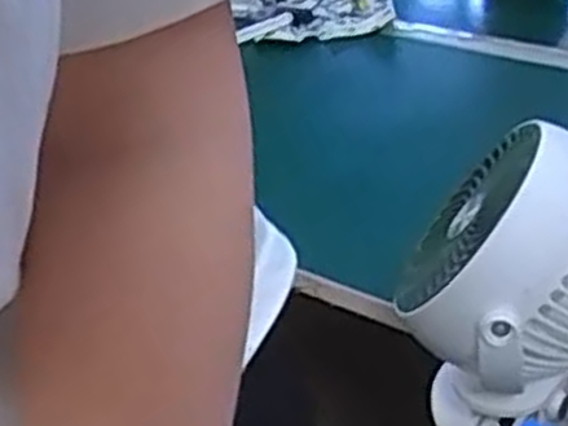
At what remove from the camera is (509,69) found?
1.131m

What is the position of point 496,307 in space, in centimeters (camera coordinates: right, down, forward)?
(10.8, 4.8, 50.1)

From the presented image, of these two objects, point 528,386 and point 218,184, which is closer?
point 218,184

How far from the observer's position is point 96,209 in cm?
27.4

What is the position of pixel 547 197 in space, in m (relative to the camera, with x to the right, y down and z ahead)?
(0.137, -0.008, 0.507)

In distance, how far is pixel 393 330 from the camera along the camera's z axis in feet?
2.290

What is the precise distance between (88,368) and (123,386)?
1.1 cm

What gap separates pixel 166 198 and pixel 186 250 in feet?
0.050

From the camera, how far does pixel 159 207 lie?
0.893ft

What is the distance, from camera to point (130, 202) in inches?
10.73

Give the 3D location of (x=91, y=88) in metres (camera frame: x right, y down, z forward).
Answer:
(-0.053, -0.034, 0.276)

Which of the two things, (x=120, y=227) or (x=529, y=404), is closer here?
(x=120, y=227)

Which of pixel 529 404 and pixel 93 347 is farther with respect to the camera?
pixel 529 404

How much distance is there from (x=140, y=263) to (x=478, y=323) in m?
0.276

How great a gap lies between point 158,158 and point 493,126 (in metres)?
0.922

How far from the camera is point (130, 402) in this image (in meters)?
0.272

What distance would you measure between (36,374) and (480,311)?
0.277m

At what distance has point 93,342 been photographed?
0.275 m

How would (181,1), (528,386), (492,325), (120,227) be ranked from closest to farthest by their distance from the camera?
(181,1)
(120,227)
(492,325)
(528,386)

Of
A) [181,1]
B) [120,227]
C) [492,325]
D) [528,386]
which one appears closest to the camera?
[181,1]

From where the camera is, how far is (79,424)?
10.95 inches

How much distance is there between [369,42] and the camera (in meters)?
1.202
